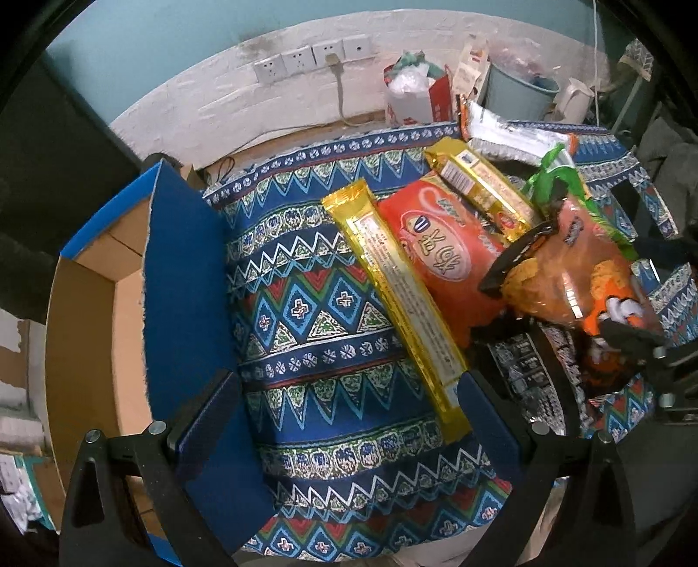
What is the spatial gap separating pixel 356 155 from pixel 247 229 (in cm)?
13.8

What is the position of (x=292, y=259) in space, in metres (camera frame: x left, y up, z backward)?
(0.046, 0.029, -0.222)

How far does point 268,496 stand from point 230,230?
26.7 centimetres

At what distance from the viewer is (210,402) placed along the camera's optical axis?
3.17 inches

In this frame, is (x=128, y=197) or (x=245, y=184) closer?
(x=128, y=197)

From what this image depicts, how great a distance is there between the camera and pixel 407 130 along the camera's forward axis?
0.257 meters

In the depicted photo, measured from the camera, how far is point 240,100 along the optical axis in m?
0.605

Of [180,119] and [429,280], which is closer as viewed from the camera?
[429,280]

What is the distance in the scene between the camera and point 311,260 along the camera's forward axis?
223mm

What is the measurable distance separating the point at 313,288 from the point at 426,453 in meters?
0.159

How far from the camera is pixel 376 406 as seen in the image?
18.5 cm

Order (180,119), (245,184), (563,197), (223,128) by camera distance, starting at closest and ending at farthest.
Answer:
(563,197)
(245,184)
(180,119)
(223,128)

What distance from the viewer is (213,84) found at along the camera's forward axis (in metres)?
0.518

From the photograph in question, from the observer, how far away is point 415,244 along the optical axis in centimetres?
20.4

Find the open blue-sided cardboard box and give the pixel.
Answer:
(109, 279)

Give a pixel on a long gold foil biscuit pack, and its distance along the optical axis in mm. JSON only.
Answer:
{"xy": [402, 301], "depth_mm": 181}

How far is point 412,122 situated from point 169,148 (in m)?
0.783

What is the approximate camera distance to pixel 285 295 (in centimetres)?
21.3

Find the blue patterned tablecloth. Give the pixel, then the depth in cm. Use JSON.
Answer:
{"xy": [306, 305], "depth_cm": 20.9}

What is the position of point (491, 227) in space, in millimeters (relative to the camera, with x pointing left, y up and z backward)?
(-144, 67, -234)
